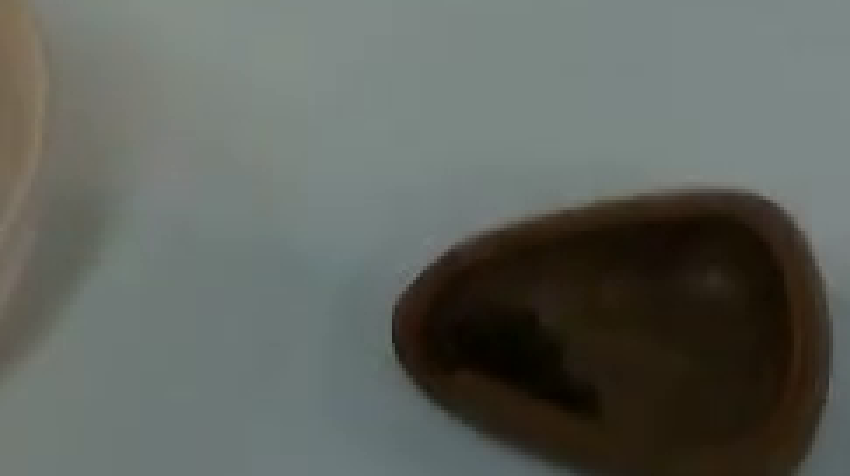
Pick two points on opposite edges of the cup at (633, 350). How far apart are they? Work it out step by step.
True size ≈ 9.3 cm
Edge pixels: (397, 350), (827, 350)
Apparent size = 827 - 397 = 430 px
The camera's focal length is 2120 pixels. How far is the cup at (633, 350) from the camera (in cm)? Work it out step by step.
Depth = focal length · true size / apparent size = 2120 · 9.3 / 430 = 45.9 cm
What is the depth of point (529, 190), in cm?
51.3
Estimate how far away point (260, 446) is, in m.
0.483
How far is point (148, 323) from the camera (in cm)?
50.3
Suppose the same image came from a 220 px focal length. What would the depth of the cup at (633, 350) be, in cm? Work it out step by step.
Depth = focal length · true size / apparent size = 220 · 9.3 / 430 = 4.8 cm
